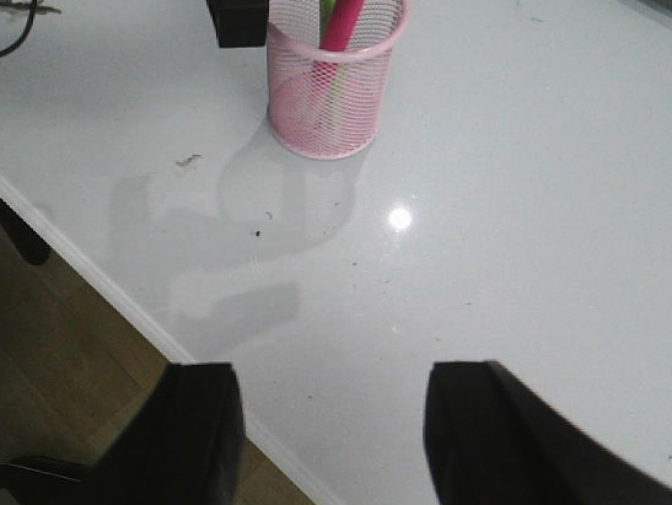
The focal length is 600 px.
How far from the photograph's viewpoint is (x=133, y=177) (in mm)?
402

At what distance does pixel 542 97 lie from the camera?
0.47 m

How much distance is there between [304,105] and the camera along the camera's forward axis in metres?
0.38

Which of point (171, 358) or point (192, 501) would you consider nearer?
point (192, 501)

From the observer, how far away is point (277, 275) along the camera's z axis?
0.38m

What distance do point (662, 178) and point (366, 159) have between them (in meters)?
0.21

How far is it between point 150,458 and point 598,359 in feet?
1.11

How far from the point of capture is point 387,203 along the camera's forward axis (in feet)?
1.34

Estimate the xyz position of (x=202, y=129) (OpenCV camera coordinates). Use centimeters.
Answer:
(-9.5, -8.7, 42.6)

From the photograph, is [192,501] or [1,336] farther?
[1,336]

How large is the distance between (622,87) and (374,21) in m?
0.22

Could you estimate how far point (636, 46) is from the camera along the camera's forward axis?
0.50 meters

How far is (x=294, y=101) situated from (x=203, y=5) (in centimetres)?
17.0

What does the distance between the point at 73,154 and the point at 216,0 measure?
0.22 meters

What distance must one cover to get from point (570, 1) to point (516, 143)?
168mm

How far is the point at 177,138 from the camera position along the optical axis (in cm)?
42.0

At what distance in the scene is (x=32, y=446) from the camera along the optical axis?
1.08 m

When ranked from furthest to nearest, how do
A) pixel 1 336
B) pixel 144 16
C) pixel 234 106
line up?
pixel 1 336
pixel 144 16
pixel 234 106

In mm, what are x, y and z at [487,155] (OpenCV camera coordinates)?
(107, -69, 434)

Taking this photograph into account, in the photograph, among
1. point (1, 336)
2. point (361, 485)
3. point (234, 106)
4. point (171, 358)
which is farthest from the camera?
point (1, 336)

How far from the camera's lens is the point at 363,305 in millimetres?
372

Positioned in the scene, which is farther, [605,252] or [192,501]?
[605,252]

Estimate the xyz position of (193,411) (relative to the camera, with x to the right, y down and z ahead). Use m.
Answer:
(-0.023, 0.025, 0.096)
